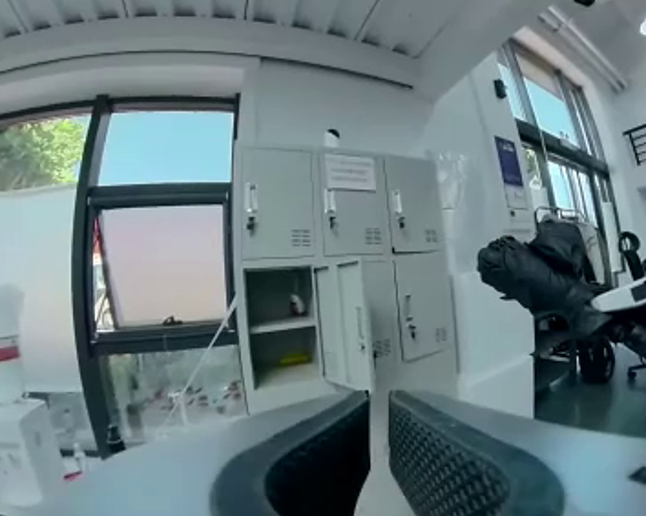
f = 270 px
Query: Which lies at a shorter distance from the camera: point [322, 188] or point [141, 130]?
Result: point [322, 188]
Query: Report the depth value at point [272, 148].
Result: ~1.11m
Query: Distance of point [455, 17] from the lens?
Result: ~1.42m
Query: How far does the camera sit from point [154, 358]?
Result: ~1.72m
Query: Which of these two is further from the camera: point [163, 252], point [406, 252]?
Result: point [163, 252]
